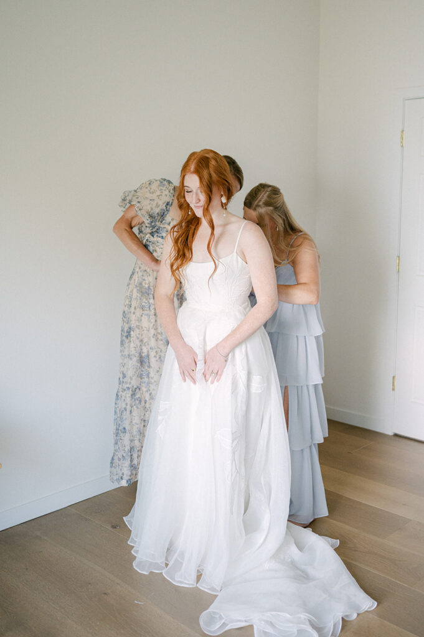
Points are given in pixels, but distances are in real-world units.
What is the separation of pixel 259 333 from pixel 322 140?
2310 millimetres

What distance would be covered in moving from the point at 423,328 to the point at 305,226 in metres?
1.10

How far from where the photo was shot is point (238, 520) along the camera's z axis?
89.7 inches

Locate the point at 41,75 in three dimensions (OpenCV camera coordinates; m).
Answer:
(-0.78, -1.11, 2.70)

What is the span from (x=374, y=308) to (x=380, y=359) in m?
0.35

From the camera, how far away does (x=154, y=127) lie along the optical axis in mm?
3174

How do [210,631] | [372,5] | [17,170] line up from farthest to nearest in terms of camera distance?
[372,5] > [17,170] > [210,631]

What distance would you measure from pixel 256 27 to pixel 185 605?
3.28 m

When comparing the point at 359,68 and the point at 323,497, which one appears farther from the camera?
the point at 359,68

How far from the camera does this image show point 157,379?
2955mm

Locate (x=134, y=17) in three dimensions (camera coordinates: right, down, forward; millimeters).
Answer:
(-394, -1536, 3018)

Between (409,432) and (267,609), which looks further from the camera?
(409,432)

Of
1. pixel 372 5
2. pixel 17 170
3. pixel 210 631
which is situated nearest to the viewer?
pixel 210 631

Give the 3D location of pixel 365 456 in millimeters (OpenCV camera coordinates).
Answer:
(942, 849, 3625)

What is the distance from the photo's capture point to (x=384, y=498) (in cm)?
306

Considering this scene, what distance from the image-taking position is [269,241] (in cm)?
268

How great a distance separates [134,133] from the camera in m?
3.08

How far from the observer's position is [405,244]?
380 centimetres

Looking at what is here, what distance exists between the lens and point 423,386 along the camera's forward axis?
3.83 m

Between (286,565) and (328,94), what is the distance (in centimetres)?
316

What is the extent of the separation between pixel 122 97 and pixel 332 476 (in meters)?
2.34

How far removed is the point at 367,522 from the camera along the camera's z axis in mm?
2807

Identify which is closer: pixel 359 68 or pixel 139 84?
pixel 139 84
